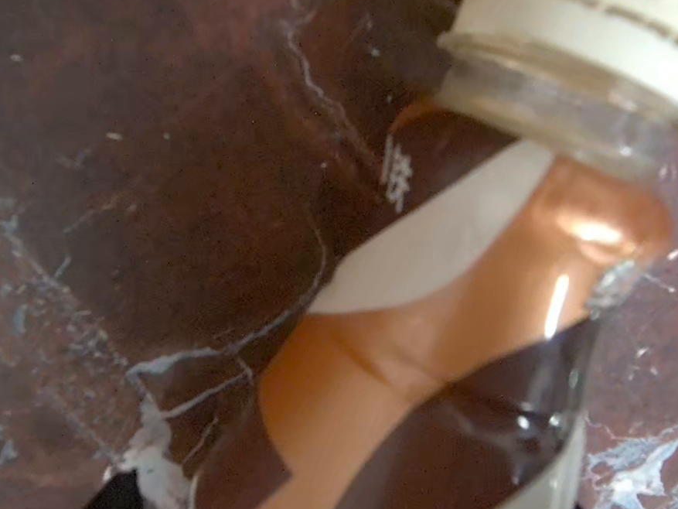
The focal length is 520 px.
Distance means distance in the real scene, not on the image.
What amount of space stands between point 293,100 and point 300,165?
10 millimetres

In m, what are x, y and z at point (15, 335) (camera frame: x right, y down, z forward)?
(-0.057, 0.013, 0.092)

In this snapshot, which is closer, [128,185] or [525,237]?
[525,237]

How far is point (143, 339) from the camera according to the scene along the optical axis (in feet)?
0.317

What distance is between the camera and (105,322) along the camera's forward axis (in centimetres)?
9.4

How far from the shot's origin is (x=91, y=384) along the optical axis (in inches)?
3.91

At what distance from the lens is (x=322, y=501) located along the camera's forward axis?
0.209 ft

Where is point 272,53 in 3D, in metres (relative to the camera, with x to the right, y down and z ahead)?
(-0.010, -0.029, 0.077)

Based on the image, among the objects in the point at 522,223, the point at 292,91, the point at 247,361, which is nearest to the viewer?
the point at 522,223

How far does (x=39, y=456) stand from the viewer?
105mm

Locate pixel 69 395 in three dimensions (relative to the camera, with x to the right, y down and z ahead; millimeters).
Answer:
(-51, 24, 100)

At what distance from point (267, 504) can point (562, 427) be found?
36 mm

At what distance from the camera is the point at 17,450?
104 millimetres

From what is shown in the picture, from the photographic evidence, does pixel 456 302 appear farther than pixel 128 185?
No

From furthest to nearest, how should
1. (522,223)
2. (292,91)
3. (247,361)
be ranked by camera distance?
(247,361), (292,91), (522,223)

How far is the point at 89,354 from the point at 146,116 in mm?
44

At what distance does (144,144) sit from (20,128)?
0.018 m

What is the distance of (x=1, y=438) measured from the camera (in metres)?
0.102

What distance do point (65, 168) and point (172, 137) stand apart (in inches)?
0.67

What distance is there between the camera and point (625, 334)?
118mm

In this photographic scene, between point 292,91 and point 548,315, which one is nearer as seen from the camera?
point 548,315

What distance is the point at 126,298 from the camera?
3.63 inches
